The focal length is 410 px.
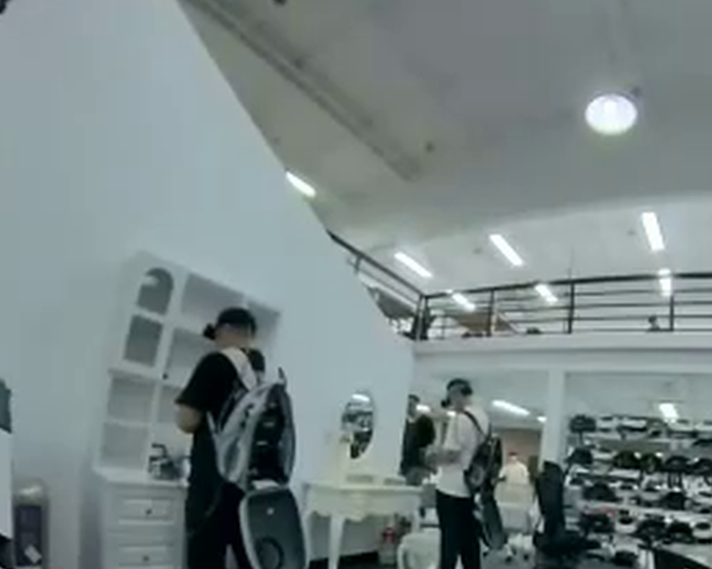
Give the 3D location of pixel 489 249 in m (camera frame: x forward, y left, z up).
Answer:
(8.162, -2.546, 0.758)

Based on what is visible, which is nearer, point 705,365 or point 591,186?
point 705,365

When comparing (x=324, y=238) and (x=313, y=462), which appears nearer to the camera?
(x=313, y=462)

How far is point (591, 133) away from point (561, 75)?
101.8cm

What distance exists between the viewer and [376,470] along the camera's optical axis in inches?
139.77

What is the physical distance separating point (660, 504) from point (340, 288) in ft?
13.53

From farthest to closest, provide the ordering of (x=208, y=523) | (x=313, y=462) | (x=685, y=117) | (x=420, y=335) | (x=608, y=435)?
(x=420, y=335)
(x=685, y=117)
(x=608, y=435)
(x=313, y=462)
(x=208, y=523)

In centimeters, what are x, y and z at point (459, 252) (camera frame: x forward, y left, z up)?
(862.9, -204.9, 69.9)

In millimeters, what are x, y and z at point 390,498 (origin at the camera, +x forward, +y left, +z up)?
(3099, -199, -1689)

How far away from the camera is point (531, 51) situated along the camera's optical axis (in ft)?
16.09

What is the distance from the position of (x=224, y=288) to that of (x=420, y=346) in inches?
151.43

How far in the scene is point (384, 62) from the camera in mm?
5841

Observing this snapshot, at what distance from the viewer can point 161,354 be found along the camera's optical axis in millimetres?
2361

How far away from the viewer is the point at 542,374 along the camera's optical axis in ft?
16.37

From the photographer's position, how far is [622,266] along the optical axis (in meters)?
6.93

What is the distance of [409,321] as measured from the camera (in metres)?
6.98

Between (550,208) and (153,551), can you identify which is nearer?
(153,551)

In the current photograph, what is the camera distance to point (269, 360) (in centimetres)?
289.1

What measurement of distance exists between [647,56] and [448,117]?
9.423 ft

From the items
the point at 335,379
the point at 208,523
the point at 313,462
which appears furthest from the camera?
the point at 335,379

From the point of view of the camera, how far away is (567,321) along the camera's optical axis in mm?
5004

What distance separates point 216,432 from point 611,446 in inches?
169.90

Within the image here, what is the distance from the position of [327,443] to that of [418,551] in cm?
110.2
